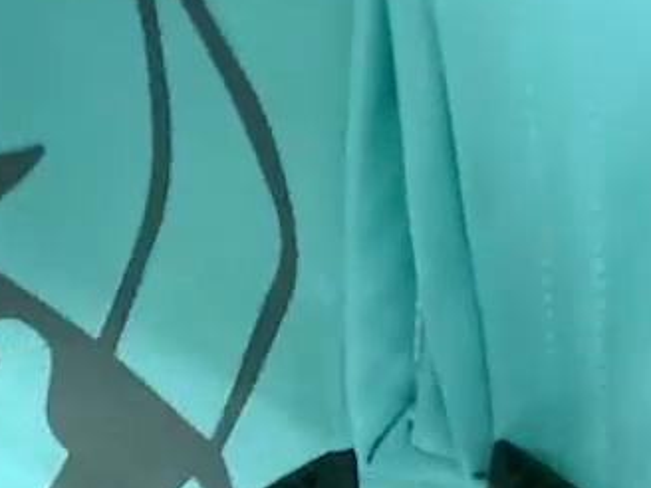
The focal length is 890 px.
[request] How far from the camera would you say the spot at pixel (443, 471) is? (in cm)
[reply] 12.7
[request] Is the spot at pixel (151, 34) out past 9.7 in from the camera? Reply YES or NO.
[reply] NO
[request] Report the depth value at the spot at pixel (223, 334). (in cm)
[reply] 13.4
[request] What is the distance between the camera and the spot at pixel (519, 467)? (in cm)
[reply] 11.9
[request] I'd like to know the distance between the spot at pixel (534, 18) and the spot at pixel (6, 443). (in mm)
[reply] 100
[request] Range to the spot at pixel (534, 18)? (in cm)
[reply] 10.9
